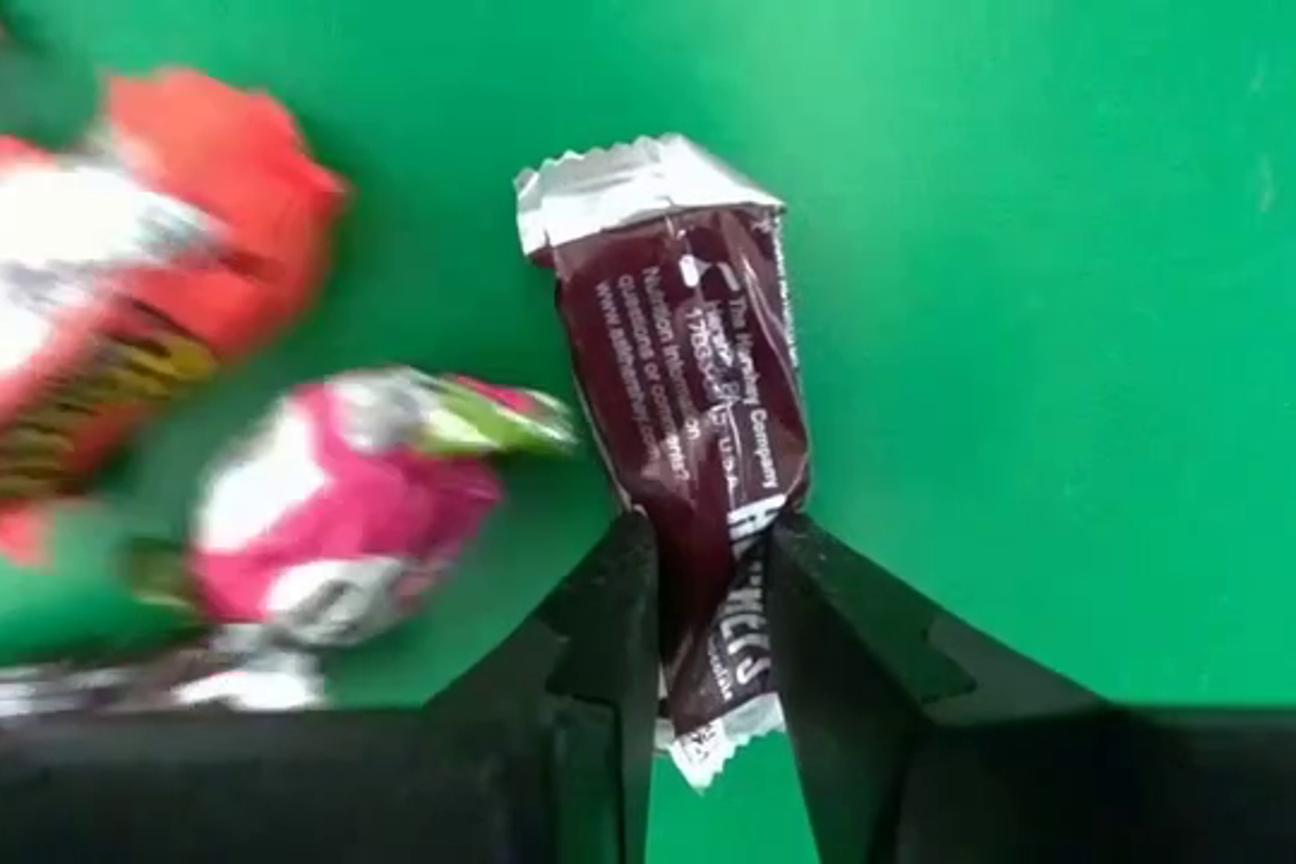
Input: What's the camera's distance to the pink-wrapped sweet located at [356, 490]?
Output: 0.088 m, roughly.
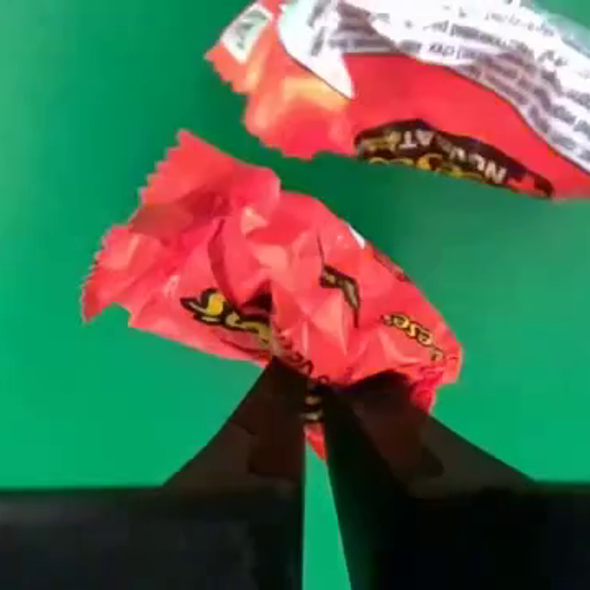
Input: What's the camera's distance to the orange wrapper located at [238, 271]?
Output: 0.087 m, roughly.
